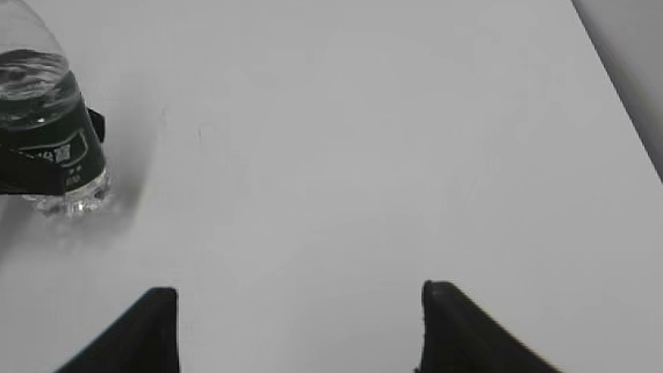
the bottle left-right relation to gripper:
left
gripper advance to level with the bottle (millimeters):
242
